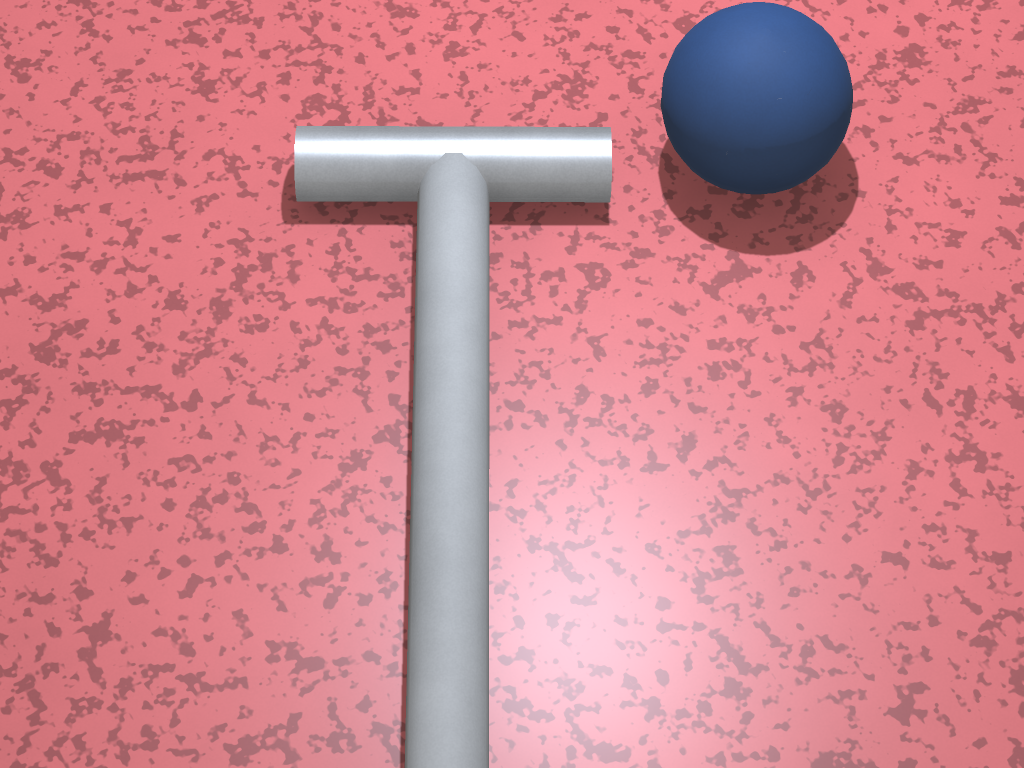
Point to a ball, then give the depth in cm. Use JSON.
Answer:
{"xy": [756, 98], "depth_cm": 81.0}

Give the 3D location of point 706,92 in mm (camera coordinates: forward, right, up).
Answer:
(816, 66, 98)

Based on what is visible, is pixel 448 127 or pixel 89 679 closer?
pixel 89 679

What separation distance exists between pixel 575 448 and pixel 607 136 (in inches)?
4.60

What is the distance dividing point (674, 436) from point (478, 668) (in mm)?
120

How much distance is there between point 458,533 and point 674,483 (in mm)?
82

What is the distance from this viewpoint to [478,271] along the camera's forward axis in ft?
2.66

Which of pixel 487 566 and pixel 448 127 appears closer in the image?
pixel 487 566

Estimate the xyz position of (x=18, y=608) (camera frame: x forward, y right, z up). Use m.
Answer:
(0.760, -0.155, -0.071)

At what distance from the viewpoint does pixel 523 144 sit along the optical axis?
2.752 feet

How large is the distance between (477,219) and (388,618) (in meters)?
0.15

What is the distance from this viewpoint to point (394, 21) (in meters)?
0.91

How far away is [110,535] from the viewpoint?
77.6 centimetres

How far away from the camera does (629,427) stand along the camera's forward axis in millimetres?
802

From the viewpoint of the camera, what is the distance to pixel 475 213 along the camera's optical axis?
82.5 cm

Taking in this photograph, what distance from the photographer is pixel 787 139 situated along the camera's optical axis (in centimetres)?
81.5

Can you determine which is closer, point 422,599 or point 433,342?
point 422,599

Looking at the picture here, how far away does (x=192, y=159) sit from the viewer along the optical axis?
2.847ft
